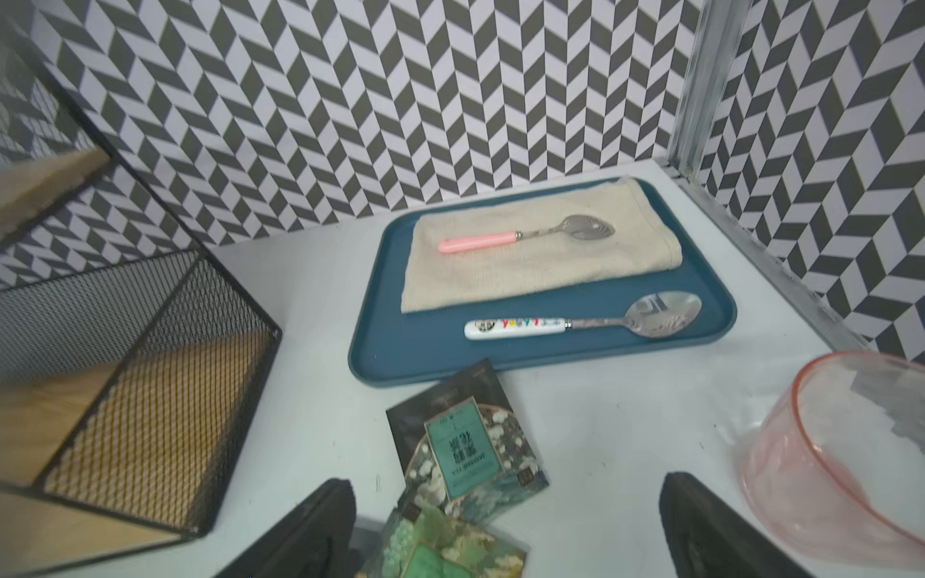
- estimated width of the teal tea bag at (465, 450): 3 inches
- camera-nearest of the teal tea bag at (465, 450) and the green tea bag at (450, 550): the green tea bag
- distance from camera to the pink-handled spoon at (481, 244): 14 inches
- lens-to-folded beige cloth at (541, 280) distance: 12 inches
